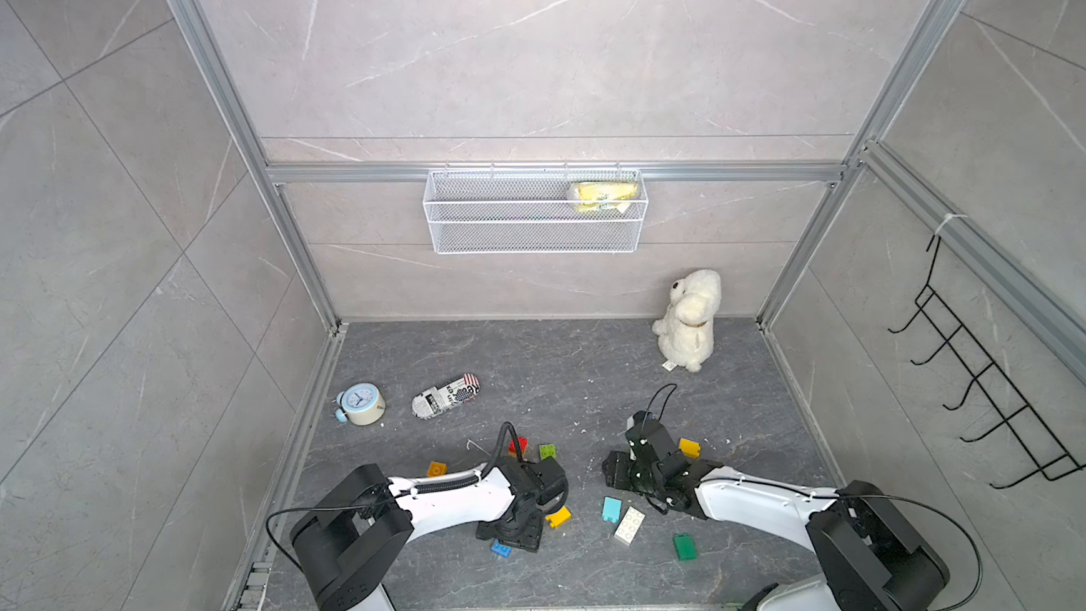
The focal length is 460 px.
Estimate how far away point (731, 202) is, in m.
1.011
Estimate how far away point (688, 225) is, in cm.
105.0
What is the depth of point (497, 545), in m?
0.840
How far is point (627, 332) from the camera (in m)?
1.208
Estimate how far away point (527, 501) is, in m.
0.632
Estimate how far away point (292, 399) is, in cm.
107.6
